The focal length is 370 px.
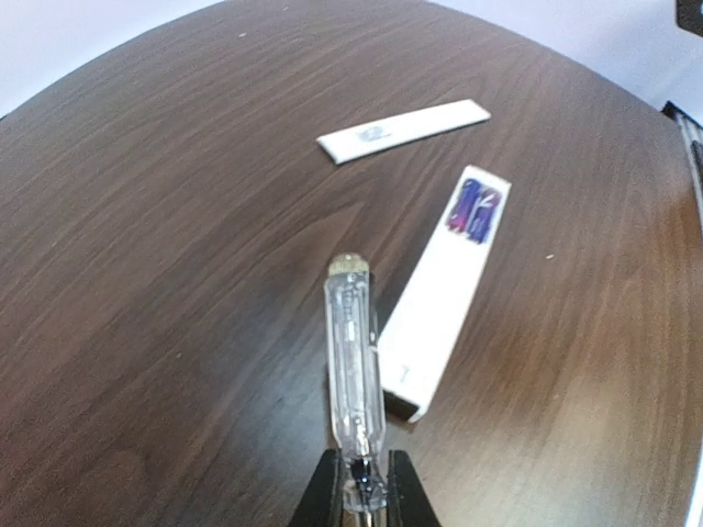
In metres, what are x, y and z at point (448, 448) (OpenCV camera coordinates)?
(0.038, 0.076, 0.147)

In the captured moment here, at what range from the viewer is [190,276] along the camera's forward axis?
0.594ft

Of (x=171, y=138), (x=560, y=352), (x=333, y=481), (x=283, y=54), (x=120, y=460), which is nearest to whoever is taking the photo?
(x=333, y=481)

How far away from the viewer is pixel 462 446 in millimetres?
148

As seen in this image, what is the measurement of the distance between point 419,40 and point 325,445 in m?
0.431

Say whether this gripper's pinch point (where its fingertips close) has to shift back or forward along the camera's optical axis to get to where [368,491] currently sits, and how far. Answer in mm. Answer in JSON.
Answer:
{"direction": "back", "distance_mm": 20}

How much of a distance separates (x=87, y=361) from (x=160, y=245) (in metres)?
0.077

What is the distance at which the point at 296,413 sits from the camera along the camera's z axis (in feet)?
0.492

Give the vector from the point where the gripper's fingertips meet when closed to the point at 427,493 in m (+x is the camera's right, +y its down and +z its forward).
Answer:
(0.027, 0.039, 0.042)

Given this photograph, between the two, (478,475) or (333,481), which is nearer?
(333,481)

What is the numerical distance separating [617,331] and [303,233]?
196 millimetres

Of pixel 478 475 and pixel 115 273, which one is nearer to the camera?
pixel 478 475

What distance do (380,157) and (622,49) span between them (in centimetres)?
51.4

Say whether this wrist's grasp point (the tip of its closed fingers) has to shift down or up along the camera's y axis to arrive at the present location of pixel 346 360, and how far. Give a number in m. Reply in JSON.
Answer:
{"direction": "up", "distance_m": 0.030}

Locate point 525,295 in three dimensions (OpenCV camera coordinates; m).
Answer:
(0.092, 0.012, 0.193)

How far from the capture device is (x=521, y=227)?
0.221 m

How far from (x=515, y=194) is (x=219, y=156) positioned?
0.206 m

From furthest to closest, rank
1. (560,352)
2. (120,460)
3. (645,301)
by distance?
(645,301) > (560,352) > (120,460)

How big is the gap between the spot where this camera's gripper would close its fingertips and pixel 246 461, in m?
0.070

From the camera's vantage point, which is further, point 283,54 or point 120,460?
point 283,54

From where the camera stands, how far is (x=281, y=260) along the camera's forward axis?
0.627ft

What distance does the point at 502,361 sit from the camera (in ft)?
0.561

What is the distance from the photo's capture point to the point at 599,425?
0.154 m

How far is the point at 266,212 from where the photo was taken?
20.8 cm

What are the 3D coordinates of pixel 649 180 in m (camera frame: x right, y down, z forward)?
(0.285, -0.092, 0.281)

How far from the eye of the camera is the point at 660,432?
0.497ft

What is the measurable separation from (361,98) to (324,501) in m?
0.292
